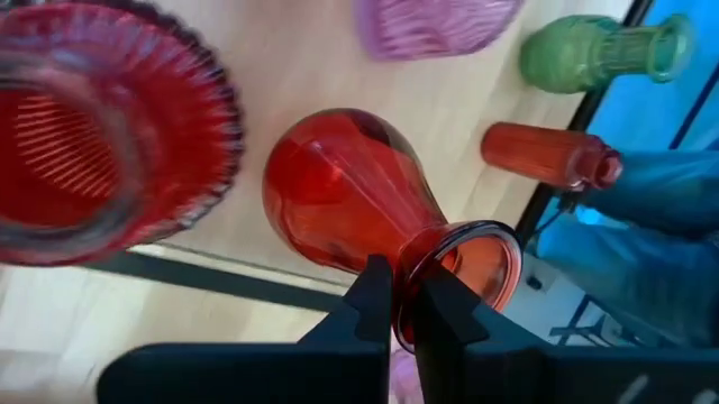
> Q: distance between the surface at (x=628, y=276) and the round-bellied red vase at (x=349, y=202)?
0.895 metres
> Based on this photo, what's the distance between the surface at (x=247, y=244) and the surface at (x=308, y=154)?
0.218 metres
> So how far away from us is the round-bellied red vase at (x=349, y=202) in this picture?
0.132 metres
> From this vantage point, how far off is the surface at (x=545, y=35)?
0.357 metres
